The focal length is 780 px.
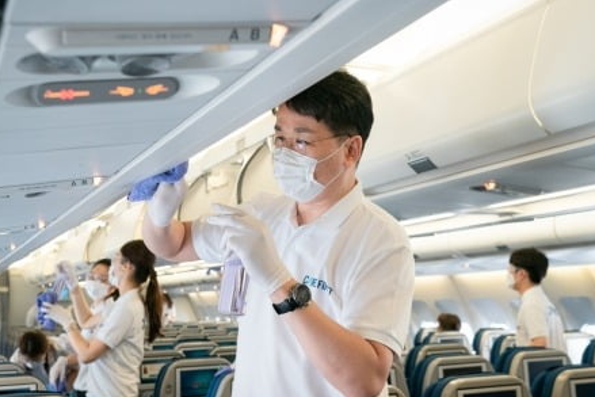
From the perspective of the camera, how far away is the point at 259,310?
229cm

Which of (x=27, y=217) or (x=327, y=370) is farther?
(x=27, y=217)

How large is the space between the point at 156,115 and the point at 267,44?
28.2 inches

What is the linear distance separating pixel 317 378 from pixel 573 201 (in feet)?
19.3

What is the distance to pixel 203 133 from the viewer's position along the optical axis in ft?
7.91

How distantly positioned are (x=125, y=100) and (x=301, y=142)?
569 millimetres

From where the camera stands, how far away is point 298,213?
2.50 meters

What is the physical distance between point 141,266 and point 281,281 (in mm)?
3391

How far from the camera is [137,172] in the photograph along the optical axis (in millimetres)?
3166

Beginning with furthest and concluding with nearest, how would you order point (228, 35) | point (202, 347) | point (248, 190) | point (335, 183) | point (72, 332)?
point (202, 347), point (248, 190), point (72, 332), point (335, 183), point (228, 35)

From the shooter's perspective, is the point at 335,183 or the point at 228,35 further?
the point at 335,183

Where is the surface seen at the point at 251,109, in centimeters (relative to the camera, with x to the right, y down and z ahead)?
(-13, -25, 216)

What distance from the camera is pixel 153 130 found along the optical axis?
8.00 feet

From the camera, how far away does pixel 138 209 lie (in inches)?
387

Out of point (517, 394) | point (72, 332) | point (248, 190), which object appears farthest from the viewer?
point (248, 190)

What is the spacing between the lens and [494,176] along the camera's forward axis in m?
4.96

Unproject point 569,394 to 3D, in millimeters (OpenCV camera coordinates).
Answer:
(1555, 1122, 4466)

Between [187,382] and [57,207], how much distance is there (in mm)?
1944

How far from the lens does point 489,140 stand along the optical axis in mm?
4363

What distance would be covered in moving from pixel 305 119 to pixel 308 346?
69cm

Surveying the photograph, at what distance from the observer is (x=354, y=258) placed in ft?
7.20

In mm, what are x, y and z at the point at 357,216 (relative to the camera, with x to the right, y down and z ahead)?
(175, 52, 2287)

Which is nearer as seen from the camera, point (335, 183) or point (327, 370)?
point (327, 370)
